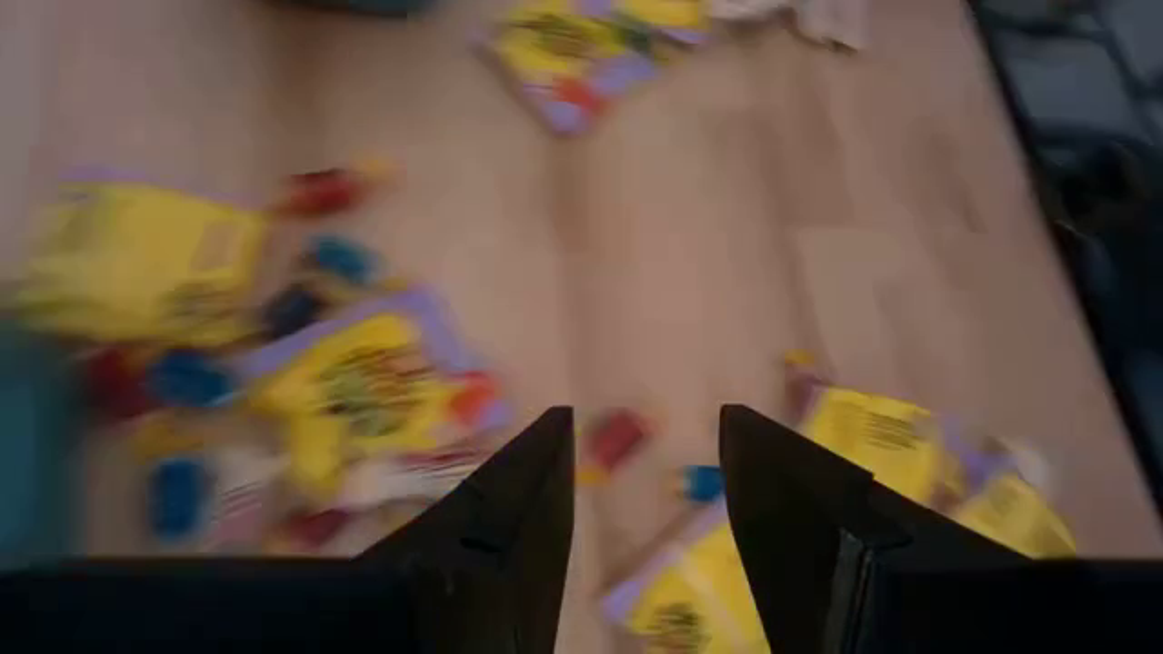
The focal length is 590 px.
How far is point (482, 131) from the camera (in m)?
0.303
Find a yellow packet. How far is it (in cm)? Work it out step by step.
Pixel: (1007, 511)
Endpoints: (977, 494), (1073, 542)
Size in pixels = sqrt((1073 - 977)^2 + (542 - 494)^2) = 107 px
Real size ≈ 5.3 cm
Depth = focal length * real size / size in pixels = 590 * 5.3 / 107 = 29.2 cm
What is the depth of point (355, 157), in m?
0.282
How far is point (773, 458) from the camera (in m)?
0.081
